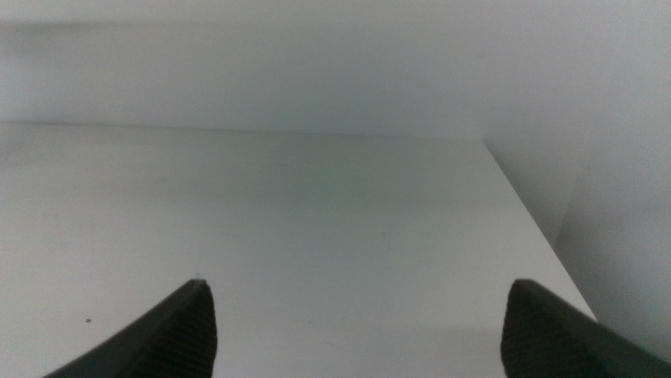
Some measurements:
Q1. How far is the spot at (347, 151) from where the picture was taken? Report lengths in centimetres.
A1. 60cm

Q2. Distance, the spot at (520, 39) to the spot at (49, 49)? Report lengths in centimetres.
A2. 57cm

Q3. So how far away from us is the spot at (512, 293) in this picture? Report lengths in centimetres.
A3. 11cm

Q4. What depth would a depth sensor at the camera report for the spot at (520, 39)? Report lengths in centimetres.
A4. 57cm

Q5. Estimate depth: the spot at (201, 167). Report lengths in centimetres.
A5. 54cm

